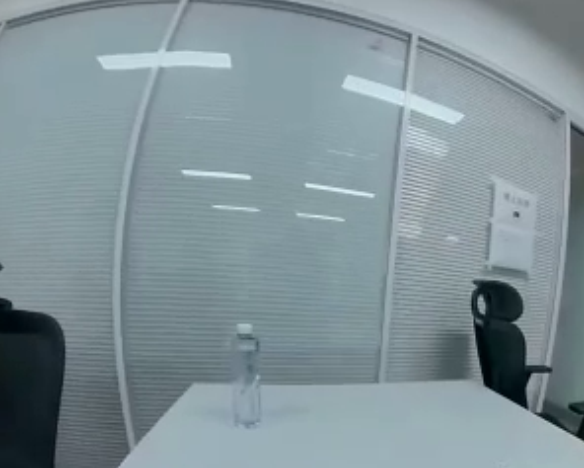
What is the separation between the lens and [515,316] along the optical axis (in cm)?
79.1

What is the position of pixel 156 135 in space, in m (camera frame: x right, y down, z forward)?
(-0.545, -0.404, 1.278)

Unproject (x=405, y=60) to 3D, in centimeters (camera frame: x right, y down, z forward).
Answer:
(48.1, -88.7, 140.5)

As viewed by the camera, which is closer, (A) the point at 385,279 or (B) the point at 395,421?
(B) the point at 395,421

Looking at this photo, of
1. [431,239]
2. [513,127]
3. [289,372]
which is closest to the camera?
[289,372]

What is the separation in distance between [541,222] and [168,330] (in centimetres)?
191.5

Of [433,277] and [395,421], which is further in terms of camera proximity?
[433,277]

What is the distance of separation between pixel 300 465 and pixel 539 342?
1590 mm

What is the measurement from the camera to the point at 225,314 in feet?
3.849

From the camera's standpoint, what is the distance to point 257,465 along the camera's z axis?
1.461 ft

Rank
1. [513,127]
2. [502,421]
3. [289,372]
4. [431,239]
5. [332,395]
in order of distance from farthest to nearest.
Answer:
[513,127] → [431,239] → [289,372] → [332,395] → [502,421]

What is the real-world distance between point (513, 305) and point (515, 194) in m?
0.804

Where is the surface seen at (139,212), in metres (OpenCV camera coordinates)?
(-0.591, -0.104, 1.227)

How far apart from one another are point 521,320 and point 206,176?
1661mm

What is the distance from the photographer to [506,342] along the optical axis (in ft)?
2.542

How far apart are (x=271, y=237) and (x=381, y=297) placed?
0.510m

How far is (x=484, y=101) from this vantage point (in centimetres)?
140.6

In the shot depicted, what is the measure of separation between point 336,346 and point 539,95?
186.9 cm

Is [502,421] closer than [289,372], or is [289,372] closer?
[502,421]

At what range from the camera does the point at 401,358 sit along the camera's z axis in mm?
1167

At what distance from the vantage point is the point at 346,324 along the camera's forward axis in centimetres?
118.4

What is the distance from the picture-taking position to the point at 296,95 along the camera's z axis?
1.332 metres

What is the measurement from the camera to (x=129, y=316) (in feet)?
3.810
